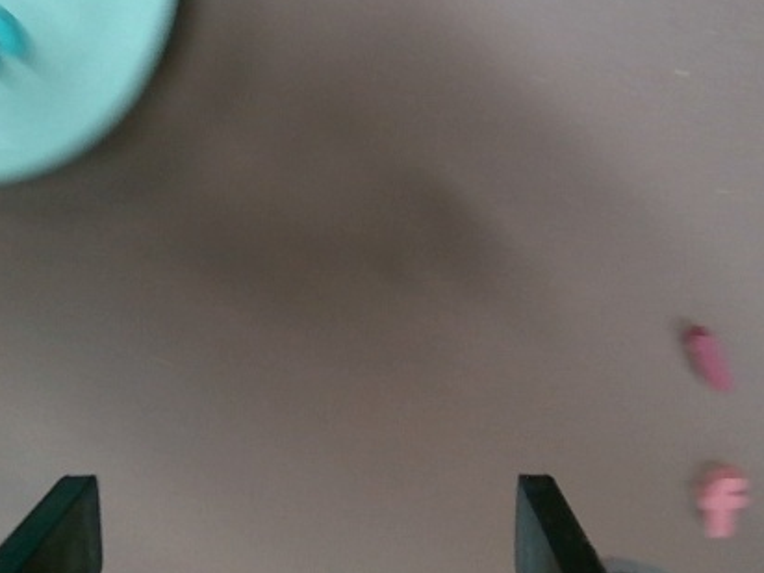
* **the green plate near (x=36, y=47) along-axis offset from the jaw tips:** 117 mm
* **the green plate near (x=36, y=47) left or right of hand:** left
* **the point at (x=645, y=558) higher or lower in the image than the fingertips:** lower
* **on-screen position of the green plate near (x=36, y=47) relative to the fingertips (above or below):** above
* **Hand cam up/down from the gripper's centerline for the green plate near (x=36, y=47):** up
